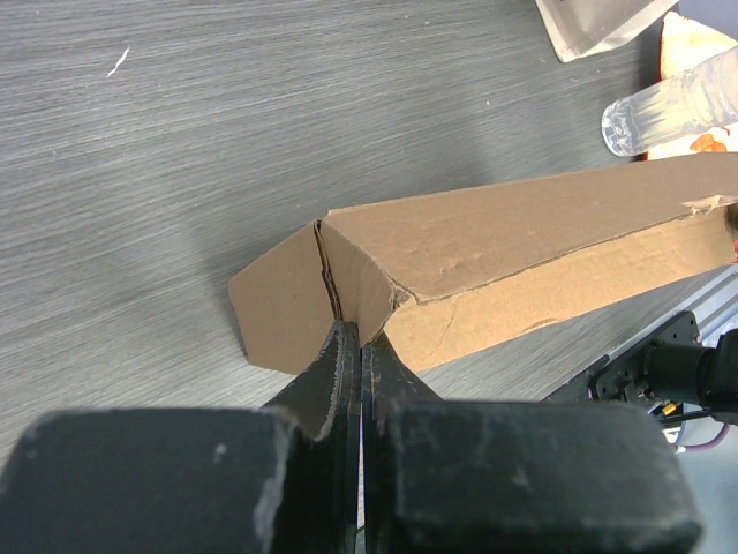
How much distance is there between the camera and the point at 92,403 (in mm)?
275

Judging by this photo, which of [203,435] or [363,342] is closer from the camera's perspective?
[203,435]

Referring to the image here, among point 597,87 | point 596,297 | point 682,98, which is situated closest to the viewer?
point 596,297

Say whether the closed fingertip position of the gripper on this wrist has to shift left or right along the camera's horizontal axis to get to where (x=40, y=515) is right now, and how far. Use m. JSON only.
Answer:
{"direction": "left", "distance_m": 0.018}

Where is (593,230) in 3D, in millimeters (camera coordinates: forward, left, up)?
(169, -84, 19)

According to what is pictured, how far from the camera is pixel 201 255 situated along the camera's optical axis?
0.307 meters

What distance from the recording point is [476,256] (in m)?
0.141

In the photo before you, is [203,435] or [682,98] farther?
[682,98]

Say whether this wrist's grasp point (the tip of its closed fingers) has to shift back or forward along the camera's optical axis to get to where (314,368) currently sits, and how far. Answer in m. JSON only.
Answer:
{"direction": "back", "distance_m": 0.048}

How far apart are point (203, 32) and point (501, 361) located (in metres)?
0.363

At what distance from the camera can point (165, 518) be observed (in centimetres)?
2.9

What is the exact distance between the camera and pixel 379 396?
0.279 ft

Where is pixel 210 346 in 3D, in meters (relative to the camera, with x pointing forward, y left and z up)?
(0.307, 0.109, -0.046)

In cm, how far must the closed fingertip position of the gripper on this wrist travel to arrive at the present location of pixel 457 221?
5.4

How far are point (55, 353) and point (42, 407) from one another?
0.105 ft

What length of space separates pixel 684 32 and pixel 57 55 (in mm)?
626

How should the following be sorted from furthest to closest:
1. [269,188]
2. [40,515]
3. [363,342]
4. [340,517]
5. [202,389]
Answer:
[269,188] > [202,389] > [363,342] > [340,517] > [40,515]

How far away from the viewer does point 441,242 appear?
0.147 meters

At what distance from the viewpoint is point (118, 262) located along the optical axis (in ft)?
0.932

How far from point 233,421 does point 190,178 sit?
30.5 cm

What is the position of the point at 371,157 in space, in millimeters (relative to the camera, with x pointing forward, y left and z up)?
(370, -2, 99)

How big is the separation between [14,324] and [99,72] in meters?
0.163

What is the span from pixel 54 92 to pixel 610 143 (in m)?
0.516

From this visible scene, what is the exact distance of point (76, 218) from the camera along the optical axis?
0.902 ft

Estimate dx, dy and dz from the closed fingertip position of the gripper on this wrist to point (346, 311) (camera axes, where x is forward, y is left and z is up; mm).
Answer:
(2, 4, 8)

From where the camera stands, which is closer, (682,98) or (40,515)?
(40,515)

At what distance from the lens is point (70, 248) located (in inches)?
10.74
